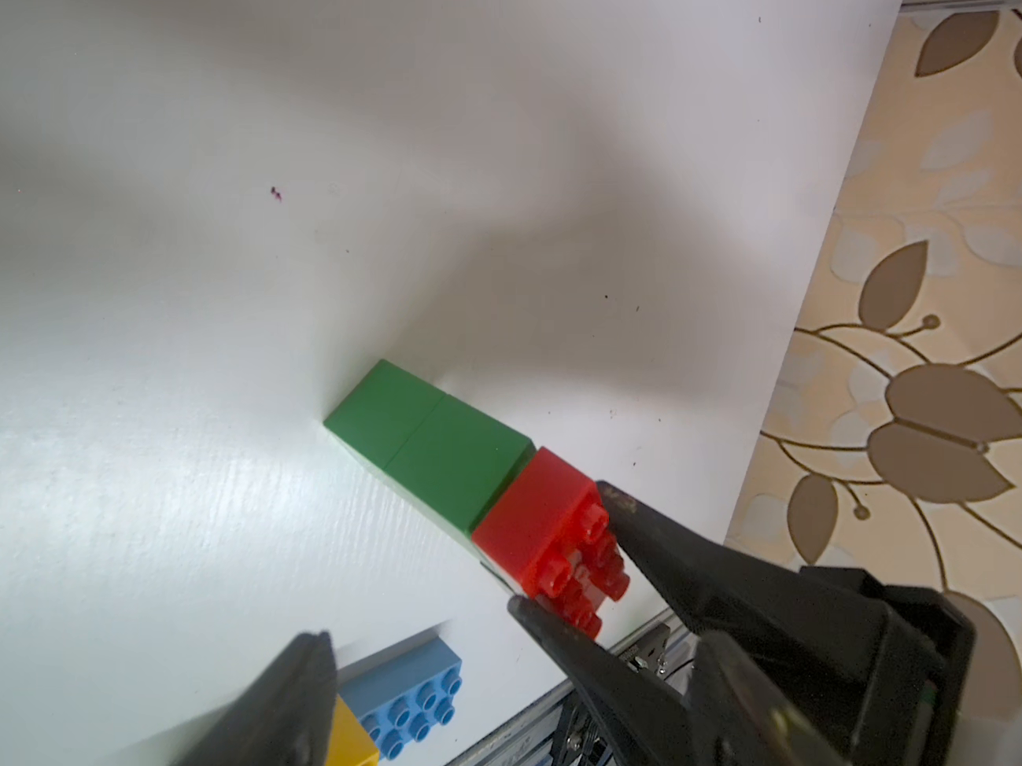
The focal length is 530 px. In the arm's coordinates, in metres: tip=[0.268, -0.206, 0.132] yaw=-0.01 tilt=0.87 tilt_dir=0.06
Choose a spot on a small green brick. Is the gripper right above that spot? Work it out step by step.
Small green brick: at (392, 401)
Going straight down, the gripper lands at: (231, 436)
Gap right in the image ≈ 0.046 m
Gap up in the image ≈ -0.001 m
Image right, in the arm's axes = (cos(yaw), sin(yaw)) = (cos(-0.01), sin(-0.01)) = (1.000, -0.010)
Image up, in the arm's axes = (-sin(yaw), cos(yaw)) = (0.010, 1.000)
Move = gap right × image right + gap up × image up = 0.046 × (1.000, -0.010) + (-0.001) × (0.010, 1.000) = (0.046, -0.001) m
Target = tip + move = (0.268, -0.206) + (0.046, -0.001) = (0.314, -0.207) m
Length of the move = √(0.046² + (-0.001)²) = 0.046 m
Lined up (within 0.02 m)? 0.046 ≥ 0.02, so no
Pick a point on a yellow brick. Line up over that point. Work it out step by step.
Yellow brick: at (351, 765)
Going straight down, the gripper lands at: (231, 436)
Gap right in the image ≈ 0.002 m
Gap up in the image ≈ -0.121 m
Image right, in the arm's axes = (cos(yaw), sin(yaw)) = (cos(-0.01), sin(-0.01)) = (1.000, -0.010)
Image up, in the arm's axes = (-sin(yaw), cos(yaw)) = (0.010, 1.000)
Move = gap right × image right + gap up × image up = 0.002 × (1.000, -0.010) + (-0.121) × (0.010, 1.000) = (0.001, -0.121) m
Target = tip + move = (0.268, -0.206) + (0.001, -0.121) = (0.269, -0.327) m
Length of the move = √(0.001² + (-0.121)²) = 0.121 m
Lined up to begin with (within 0.02 m)? 0.121 ≥ 0.02, so no
